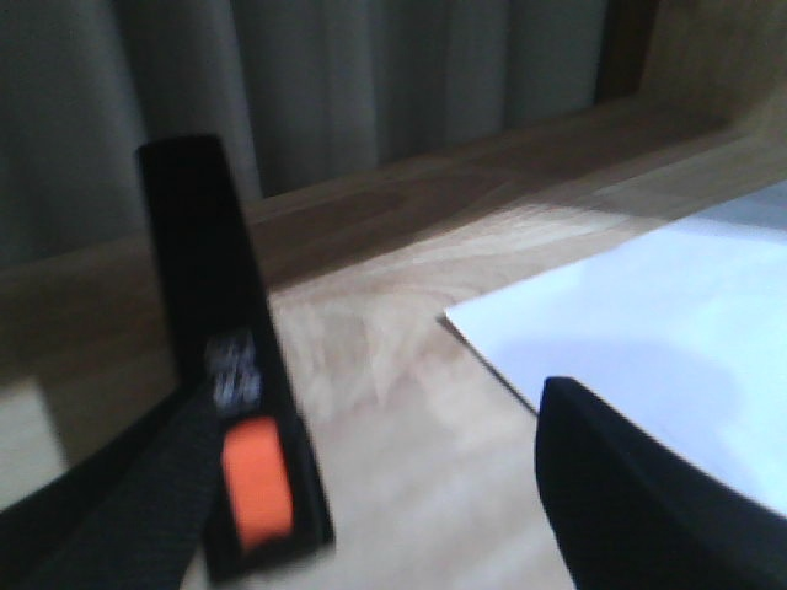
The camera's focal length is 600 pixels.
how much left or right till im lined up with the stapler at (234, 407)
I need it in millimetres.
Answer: Left by 47 millimetres
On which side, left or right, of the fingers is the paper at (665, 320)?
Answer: Right
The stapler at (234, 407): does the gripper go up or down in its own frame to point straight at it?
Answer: Down
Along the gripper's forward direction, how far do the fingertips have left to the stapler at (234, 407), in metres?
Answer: 0.074 metres
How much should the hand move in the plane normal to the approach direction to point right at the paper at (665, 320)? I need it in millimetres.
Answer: Right by 144 millimetres, down by 61 millimetres
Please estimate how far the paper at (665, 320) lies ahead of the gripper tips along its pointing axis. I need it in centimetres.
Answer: 16.3 centimetres
